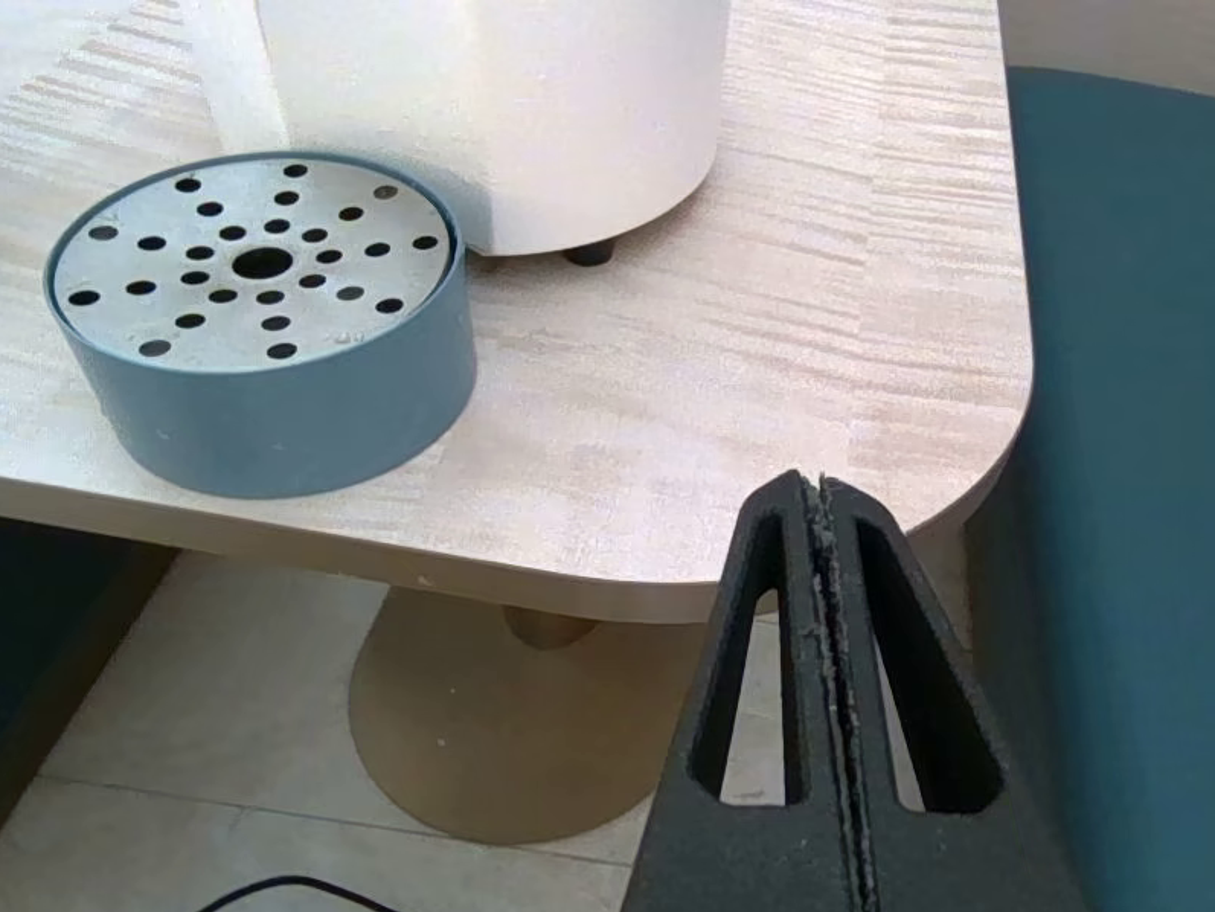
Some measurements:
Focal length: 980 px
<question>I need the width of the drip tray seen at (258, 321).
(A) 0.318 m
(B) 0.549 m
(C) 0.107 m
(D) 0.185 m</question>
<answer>(C)</answer>
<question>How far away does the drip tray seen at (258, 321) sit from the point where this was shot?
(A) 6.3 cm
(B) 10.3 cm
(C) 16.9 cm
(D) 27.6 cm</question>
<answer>(D)</answer>
